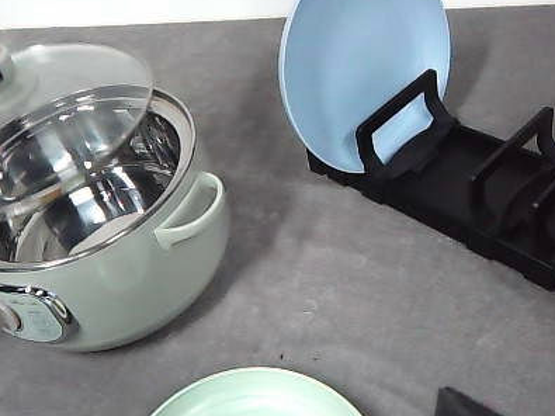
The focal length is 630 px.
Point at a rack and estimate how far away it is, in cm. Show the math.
Location: (492, 193)
Edges: (470, 249), (542, 108)
Span in the image = √((542 − 470)² + (249 − 108)²) = 158 px
True span ≈ 12.9 cm
Distance from the camera = focal length × true span ÷ span in the image = 630 × 12.9 ÷ 158 = 51.4 cm
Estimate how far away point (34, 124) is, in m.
0.58
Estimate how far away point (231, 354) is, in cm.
55.0
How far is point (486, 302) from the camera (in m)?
0.52
